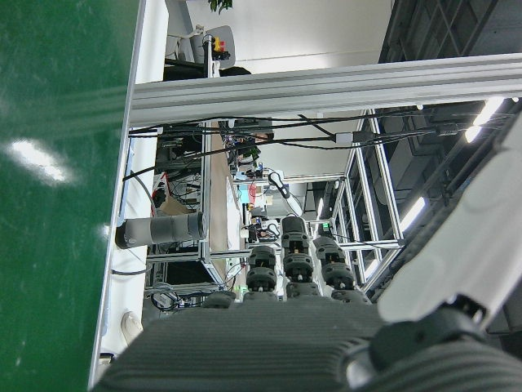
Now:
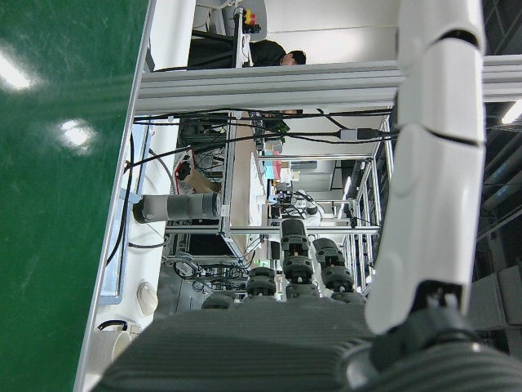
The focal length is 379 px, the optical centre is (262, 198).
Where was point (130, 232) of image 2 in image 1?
[113, 258]
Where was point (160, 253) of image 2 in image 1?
[143, 280]
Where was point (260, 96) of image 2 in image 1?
[253, 103]
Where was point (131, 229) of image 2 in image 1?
[114, 255]
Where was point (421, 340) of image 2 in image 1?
on the gripper
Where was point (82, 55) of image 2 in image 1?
[82, 45]
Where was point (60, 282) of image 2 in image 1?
[67, 292]
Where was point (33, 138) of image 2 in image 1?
[37, 126]
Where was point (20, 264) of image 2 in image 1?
[26, 267]
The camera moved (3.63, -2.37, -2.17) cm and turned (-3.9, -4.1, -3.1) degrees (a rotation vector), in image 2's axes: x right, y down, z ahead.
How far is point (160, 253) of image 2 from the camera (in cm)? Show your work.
Match in image 1: (143, 280)
Lens distortion: small
Without the rotation = (143, 280) rotated by (3.9, 4.1, 3.1) degrees = (170, 246)
Parallax in x = 170 - 160 = 10 px
Pixels from centre = 170 - 262 = -92 px
Depth = (focal length · move right - pixels from centre · move ahead) / parallax = (379 · 3.63 - (-92) · (-2.17)) / 10 = (1375.77 - 199.64) / 10 = 1176.13 / 10 = 117.6 cm
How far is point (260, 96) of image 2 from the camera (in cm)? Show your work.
Match in image 1: (253, 103)
Lens distortion: small
Without the rotation = (253, 103) rotated by (3.9, 4.1, 3.1) degrees = (286, 75)
Parallax in x = 286 - 260 = 26 px
Pixels from centre = 286 - 262 = 24 px
Depth = (focal length · move right - pixels from centre · move ahead) / parallax = (379 · 3.63 - 24 · (-2.17)) / 26 = (1375.77 - (-52.08)) / 26 = 1427.85 / 26 = 54.9 cm
